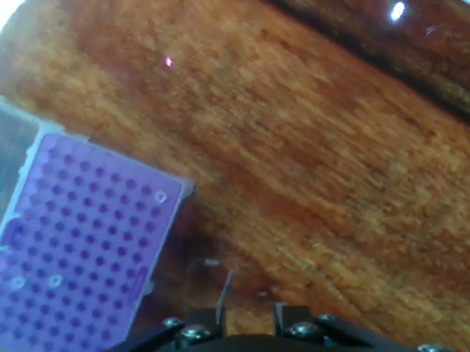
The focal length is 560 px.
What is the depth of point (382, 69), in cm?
34.3
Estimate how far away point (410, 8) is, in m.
0.343
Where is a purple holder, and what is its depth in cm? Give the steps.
Position in the image: (89, 216)
Opposite edges: (3, 229), (143, 288)
Size in the image = sqrt((143 - 3)**2 + (288 - 229)**2) = 152 px
Physical size ~ 8.1 cm
Distance = focal length * physical size / size in the image = 560 * 8.1 / 152 = 29.8 cm
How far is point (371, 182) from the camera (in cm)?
34.3
